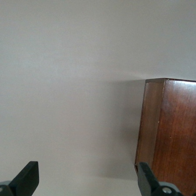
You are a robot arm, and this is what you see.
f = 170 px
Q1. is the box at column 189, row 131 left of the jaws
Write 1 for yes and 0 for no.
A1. 0

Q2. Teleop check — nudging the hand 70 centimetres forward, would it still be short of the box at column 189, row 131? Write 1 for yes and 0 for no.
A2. 0

